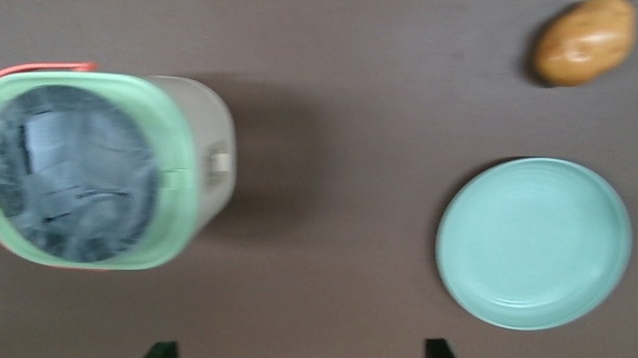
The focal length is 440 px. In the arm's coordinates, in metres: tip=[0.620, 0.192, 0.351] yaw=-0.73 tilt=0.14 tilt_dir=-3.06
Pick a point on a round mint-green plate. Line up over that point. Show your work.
Round mint-green plate: pixel (533, 248)
Where the gripper would land: (357, 161)
Error right in the image ≈ 0.194 m
Error up in the image ≈ -0.097 m
Image right, in the arm's axes = (cos(yaw), sin(yaw)) = (cos(-0.73), sin(-0.73)) = (0.745, -0.667)
Image up, in the arm's axes = (-sin(yaw), cos(yaw)) = (0.667, 0.745)
Move = error right × image right + error up × image up = 0.194 × (0.745, -0.667) + (-0.097) × (0.667, 0.745) = (0.080, -0.202) m
New position = tip + move = (0.620, 0.192) + (0.080, -0.202) = (0.700, -0.010) m
Length of the move = √(0.080² + (-0.202)²) = 0.217 m
Lined up to begin with (within 0.02 m)? 0.217 ≥ 0.02, so no
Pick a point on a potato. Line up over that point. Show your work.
Potato: pixel (592, 37)
Where the gripper would land: (357, 161)
Error right in the image ≈ 0.216 m
Error up in the image ≈ 0.123 m
Image right, in the arm's axes = (cos(yaw), sin(yaw)) = (cos(-0.73), sin(-0.73)) = (0.745, -0.667)
Image up, in the arm's axes = (-sin(yaw), cos(yaw)) = (0.667, 0.745)
Move = error right × image right + error up × image up = 0.216 × (0.745, -0.667) + 0.123 × (0.667, 0.745) = (0.243, -0.052) m
New position = tip + move = (0.620, 0.192) + (0.243, -0.052) = (0.863, 0.140) m
Length of the move = √(0.243² + (-0.052)²) = 0.249 m
Lined up to begin with (within 0.02 m)? 0.249 ≥ 0.02, so no
